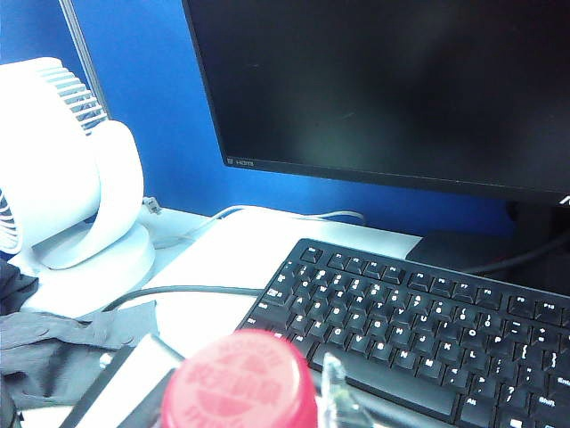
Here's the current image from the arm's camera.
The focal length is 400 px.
[request] When you look at this photo, can you tell me which of the two, the surface at <271, 325> or the white fan at <62, 178>, is positioned farther away from the camera that took it?
[reply] the white fan at <62, 178>
[request] Is the surface at <87, 341> nearer than 60 cm to the camera or not? Reply YES or NO.
[reply] YES
[request] Is it the surface at <122, 110> or the surface at <406, 133> that's closer to the camera?
[reply] the surface at <406, 133>
[request] which is nearer, the surface at <109, 281> or the surface at <44, 337>
[reply] the surface at <44, 337>
[request] Can you tell if the surface at <183, 102> is more than 30 cm away from the camera? Reply YES or NO.
[reply] YES
